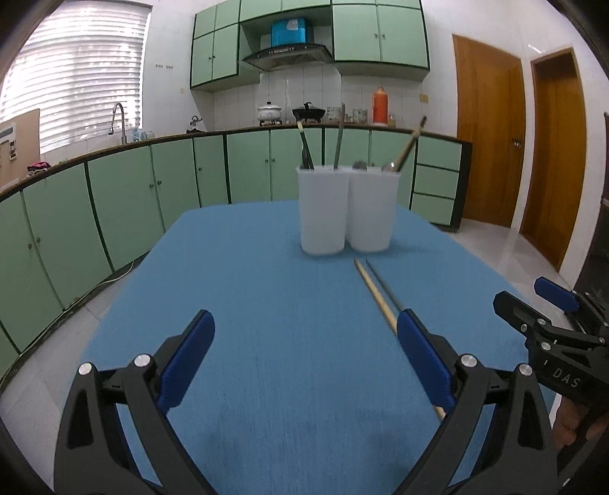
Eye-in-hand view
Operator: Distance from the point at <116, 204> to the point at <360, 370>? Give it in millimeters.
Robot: 1465 mm
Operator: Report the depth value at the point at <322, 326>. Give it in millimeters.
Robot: 213 mm
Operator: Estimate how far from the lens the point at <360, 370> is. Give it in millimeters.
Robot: 167 mm
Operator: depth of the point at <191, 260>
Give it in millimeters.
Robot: 324 mm
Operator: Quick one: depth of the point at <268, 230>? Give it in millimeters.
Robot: 420 mm
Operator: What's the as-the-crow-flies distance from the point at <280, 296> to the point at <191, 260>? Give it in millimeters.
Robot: 165 mm
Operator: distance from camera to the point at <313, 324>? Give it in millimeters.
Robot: 216 mm
